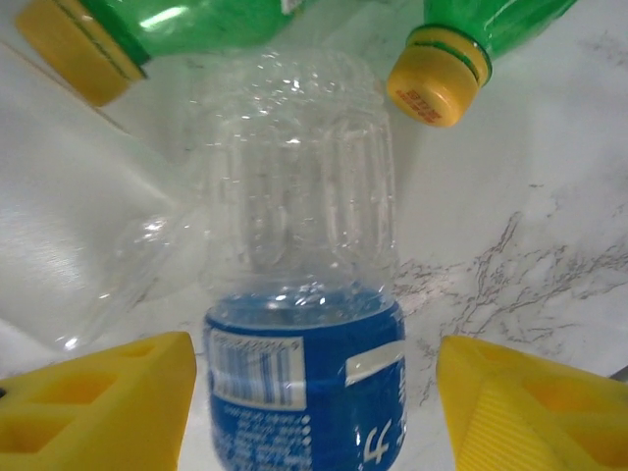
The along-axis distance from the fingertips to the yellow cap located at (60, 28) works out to 4 centimetres.
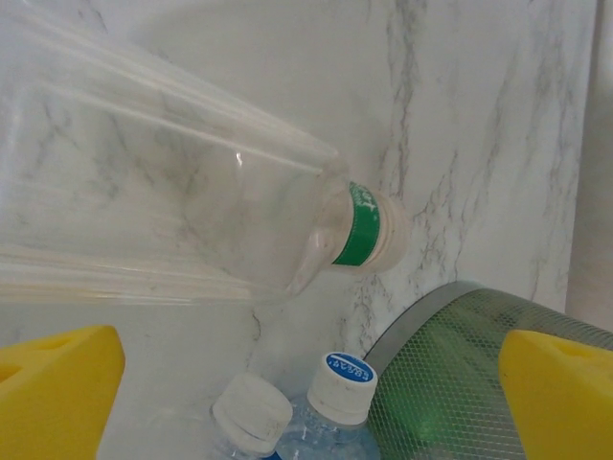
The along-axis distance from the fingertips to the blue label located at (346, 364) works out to 6 centimetres.
